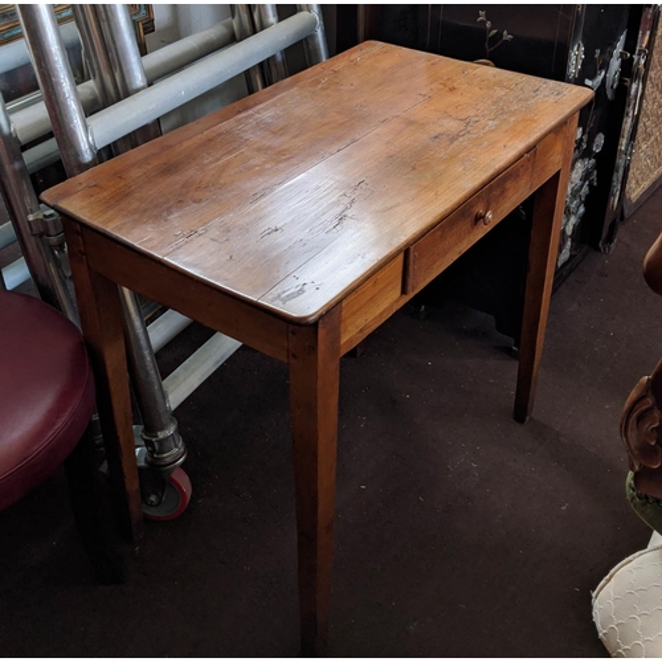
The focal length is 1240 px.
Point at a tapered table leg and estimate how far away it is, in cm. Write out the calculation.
Pixel: (315, 468)
Opposite edges: (313, 653), (315, 325)
Apparent size = sqrt((315 - 313)**2 + (653 - 325)**2) = 328 px
Actual size ~ 63.5 cm
Distance from the camera = focal length * actual size / apparent size = 1240 * 63.5 / 328 = 240.1 cm
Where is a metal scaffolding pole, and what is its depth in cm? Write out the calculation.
Pixel: (152, 69)
Opposite edges: (17, 130), (232, 29)
Apparent size = sqrt((232 - 17)**2 + (130 - 29)**2) = 238 px
Actual size ~ 57.6 cm
Distance from the camera = focal length * actual size / apparent size = 1240 * 57.6 / 238 = 300.1 cm
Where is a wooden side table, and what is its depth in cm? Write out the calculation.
Pixel: (318, 238)
Opposite edges: (101, 381), (567, 85)
Apparent size = sqrt((567 - 101)**2 + (381 - 85)**2) = 552 px
Actual size ~ 112.0 cm
Distance from the camera = focal length * actual size / apparent size = 1240 * 112.0 / 552 = 251.6 cm
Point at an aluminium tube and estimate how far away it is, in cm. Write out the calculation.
Pixel: (73, 164)
Opposite edges: (33, 5), (172, 466)
Apparent size = sqrt((172 - 33)**2 + (466 - 5)**2) = 481 px
Actual size ~ 100.6 cm
Distance from the camera = focal length * actual size / apparent size = 1240 * 100.6 / 481 = 259.3 cm
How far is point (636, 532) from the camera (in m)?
3.08
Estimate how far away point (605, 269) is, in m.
4.05
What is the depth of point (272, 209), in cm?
245.2
